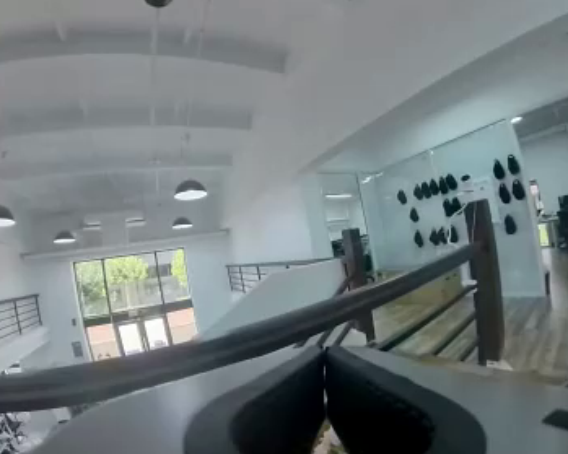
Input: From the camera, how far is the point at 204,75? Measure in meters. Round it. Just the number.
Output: 3.1
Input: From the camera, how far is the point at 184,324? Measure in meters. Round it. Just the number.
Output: 5.7
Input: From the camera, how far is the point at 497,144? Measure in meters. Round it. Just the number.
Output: 2.3
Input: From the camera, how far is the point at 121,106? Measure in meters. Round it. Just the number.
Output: 3.3
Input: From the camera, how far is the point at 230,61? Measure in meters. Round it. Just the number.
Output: 2.7
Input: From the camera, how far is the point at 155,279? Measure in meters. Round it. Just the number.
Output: 5.6
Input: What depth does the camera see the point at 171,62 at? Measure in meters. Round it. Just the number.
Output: 2.7
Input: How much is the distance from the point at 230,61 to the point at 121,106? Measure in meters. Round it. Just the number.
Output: 1.9
